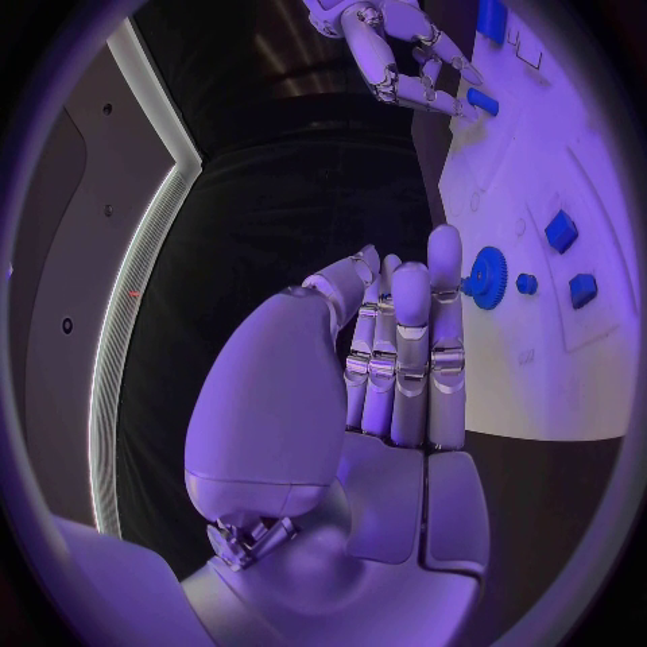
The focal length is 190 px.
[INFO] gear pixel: (485,276)
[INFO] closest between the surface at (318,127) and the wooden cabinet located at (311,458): Not found.
